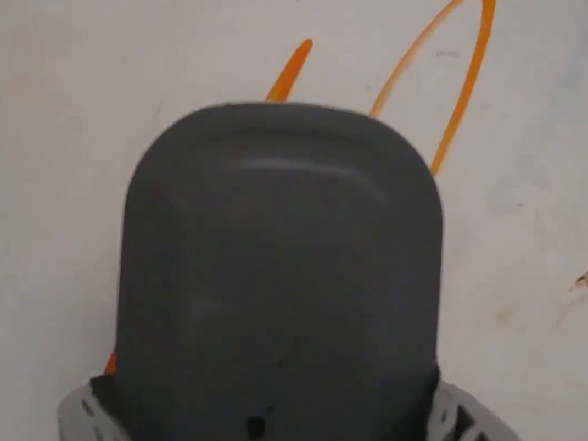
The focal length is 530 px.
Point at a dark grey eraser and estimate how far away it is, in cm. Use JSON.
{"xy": [276, 274], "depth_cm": 8.9}
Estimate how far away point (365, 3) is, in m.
0.125
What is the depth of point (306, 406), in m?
0.094
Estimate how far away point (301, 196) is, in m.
0.088
